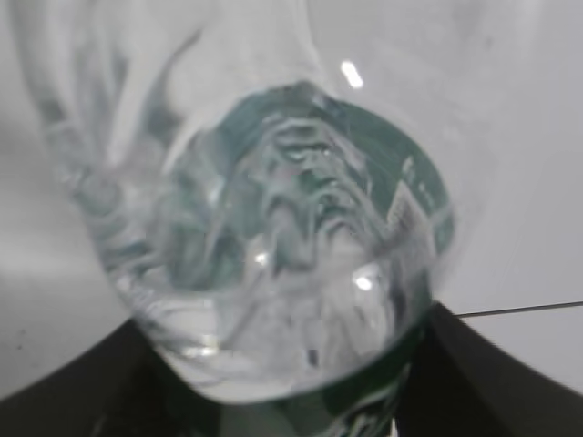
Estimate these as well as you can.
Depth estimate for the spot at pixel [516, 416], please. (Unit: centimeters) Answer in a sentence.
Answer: The spot at pixel [516, 416] sits about 5.9 cm away.
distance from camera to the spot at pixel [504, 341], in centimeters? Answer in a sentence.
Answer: I'd estimate 39.4 cm.
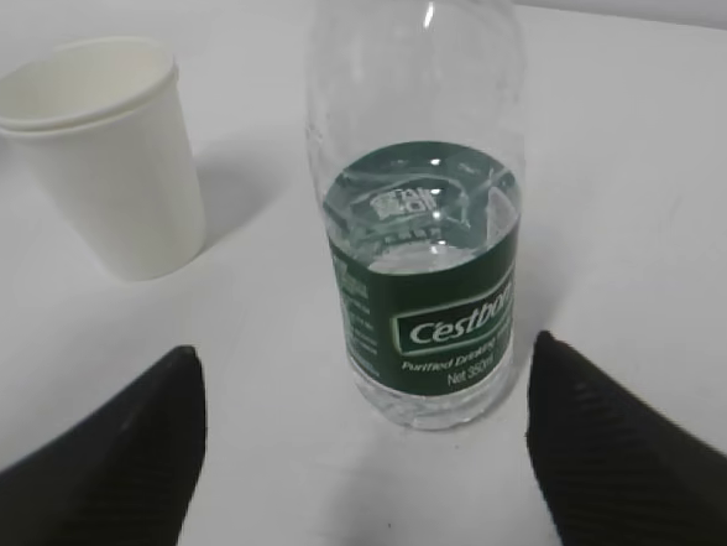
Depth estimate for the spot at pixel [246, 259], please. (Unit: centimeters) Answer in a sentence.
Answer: The spot at pixel [246, 259] sits about 27.9 cm away.
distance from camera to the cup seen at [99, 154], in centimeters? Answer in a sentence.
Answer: I'd estimate 22.7 cm.
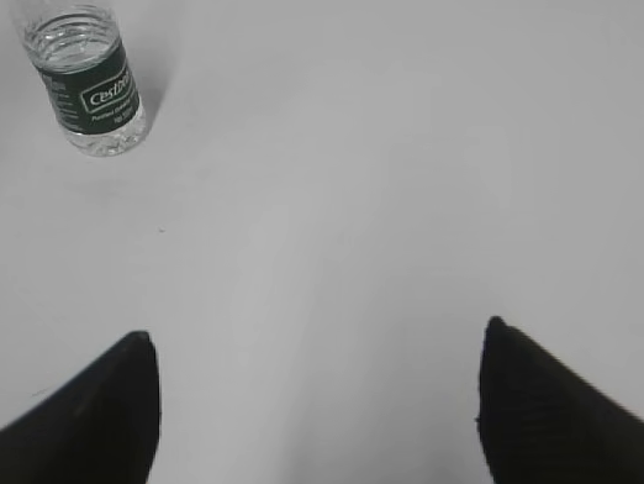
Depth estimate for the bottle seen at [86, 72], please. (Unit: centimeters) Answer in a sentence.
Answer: The bottle seen at [86, 72] sits about 37.0 cm away.
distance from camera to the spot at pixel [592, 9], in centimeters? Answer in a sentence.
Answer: I'd estimate 53.2 cm.
